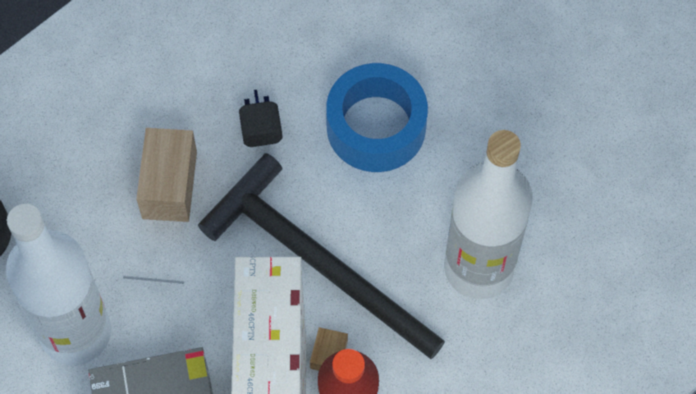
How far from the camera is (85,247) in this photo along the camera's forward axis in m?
1.75

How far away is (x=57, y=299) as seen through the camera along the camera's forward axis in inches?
60.22

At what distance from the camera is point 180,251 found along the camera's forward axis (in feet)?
5.75

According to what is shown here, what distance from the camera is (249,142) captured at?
1789 mm

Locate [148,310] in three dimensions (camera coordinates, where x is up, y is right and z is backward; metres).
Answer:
(-0.121, -0.213, -1.725)

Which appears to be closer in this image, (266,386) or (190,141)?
(266,386)

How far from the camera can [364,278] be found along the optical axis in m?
1.72

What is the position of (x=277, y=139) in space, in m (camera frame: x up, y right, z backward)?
(0.063, -0.078, -1.795)

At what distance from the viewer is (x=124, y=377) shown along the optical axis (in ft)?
5.29

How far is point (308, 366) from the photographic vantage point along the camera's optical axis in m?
1.70

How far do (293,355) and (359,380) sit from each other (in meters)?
0.11

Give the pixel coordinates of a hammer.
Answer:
(312, 253)

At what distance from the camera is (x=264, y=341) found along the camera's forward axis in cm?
146.9

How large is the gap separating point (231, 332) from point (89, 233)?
0.20 meters

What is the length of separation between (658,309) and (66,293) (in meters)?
0.63

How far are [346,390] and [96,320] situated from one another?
274 millimetres

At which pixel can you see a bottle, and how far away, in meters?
[348,374], 1.533 meters

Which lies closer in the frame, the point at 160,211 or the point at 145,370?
the point at 145,370

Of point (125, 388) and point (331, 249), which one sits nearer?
point (125, 388)
